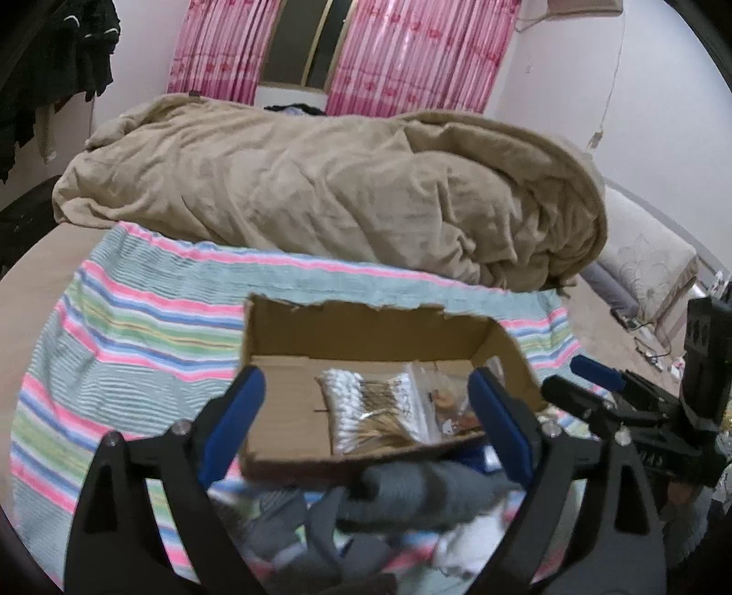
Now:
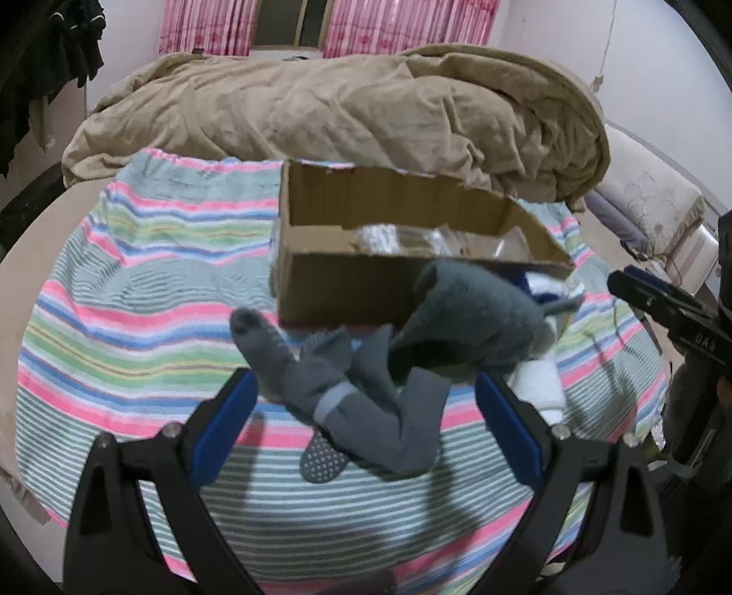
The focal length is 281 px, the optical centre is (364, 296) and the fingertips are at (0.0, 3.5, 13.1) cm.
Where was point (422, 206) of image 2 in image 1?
[396, 335]
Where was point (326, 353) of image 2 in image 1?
[281, 514]
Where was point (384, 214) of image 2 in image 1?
[354, 344]
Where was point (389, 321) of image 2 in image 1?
[343, 484]
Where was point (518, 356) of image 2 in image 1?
[463, 521]
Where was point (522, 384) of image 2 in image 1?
[460, 542]
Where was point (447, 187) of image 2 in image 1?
[425, 318]
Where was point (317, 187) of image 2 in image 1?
[283, 323]
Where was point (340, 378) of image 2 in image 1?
[291, 541]
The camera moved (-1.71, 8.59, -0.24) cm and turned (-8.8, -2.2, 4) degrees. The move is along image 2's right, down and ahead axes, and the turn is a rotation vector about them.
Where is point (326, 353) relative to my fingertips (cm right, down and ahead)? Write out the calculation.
Same point in image 1: (281, 514)
Lens distortion: too large to triangulate
Depth by eye ≈ 13.9 cm
Right of the camera = (x - centre x) * depth / focal length = (326 - 364) * 13.9 / 281 = -1.9 cm
Down from the camera = (y - centre y) * depth / focal length = (353 - 296) * 13.9 / 281 = 2.8 cm
From the fingertips = (right, down, depth) - fingertips = (-1.9, 2.8, 13.9) - (0.0, 3.5, 13.1) = (-1.9, -0.7, 0.8) cm
Would the fingertips close on that exact spot? maybe
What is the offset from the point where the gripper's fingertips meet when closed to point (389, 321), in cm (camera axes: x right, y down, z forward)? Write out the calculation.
Same point in image 1: (343, 484)
Lens distortion: too large to triangulate
Depth by eye ≈ 19.5 cm
Right of the camera = (x - centre x) * depth / focal length = (389 - 364) * 19.5 / 281 = 1.7 cm
Down from the camera = (y - centre y) * depth / focal length = (321 - 296) * 19.5 / 281 = 1.7 cm
From the fingertips = (right, down, depth) - fingertips = (1.7, 1.7, 19.5) - (0.0, 3.5, 13.1) = (1.7, -1.8, 6.4) cm
Would the fingertips close on that exact spot? no
